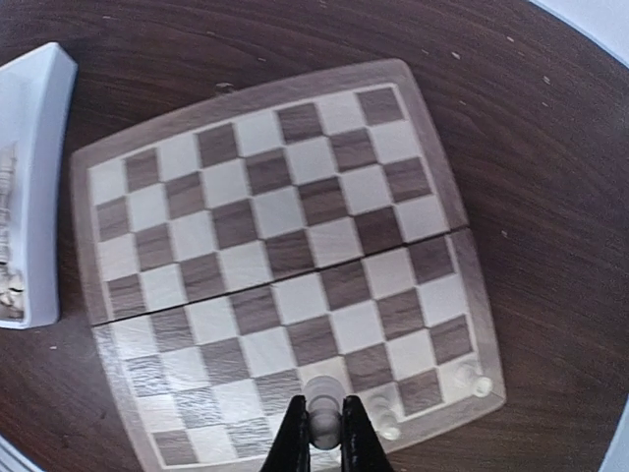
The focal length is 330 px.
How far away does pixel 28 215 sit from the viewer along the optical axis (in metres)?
0.201

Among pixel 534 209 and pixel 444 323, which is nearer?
pixel 444 323

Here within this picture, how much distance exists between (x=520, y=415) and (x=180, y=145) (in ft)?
1.189

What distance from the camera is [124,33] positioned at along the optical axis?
0.265 m

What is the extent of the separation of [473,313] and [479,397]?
2.63 inches

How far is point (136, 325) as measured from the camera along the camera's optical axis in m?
0.206

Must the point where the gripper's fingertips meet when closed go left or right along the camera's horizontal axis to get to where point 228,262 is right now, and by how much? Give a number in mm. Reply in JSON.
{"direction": "left", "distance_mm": 62}

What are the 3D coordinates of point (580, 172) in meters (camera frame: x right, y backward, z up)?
(0.265, -0.263, 0.061)

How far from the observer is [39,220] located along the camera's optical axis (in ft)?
0.703

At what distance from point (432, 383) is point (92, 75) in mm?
409

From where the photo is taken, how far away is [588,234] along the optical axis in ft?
0.836

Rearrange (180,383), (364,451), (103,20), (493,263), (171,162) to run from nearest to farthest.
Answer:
(364,451), (180,383), (171,162), (493,263), (103,20)

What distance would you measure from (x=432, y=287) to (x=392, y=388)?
0.246 feet

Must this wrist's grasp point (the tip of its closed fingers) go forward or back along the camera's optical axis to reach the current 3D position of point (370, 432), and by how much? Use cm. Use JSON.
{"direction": "back", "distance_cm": 2.2}

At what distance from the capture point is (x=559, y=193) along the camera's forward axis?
0.259m

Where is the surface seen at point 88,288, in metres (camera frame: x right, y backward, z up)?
(-0.173, -0.208, -0.042)

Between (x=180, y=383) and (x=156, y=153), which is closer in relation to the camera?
(x=180, y=383)

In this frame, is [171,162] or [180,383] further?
[171,162]

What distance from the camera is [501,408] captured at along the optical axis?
231mm

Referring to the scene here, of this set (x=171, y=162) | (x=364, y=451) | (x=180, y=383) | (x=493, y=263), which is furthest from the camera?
(x=493, y=263)

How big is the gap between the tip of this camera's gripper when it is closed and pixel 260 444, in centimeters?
14.9

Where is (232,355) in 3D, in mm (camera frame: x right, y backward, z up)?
(-58, -207, -81)

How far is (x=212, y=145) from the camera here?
0.740ft

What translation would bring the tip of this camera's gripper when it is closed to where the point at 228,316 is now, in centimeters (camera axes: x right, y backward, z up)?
(-6.1, -11.8, 0.0)

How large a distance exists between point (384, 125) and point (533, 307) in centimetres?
19.8

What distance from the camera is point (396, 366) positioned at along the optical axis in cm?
21.0

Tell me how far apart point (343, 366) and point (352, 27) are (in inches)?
11.34
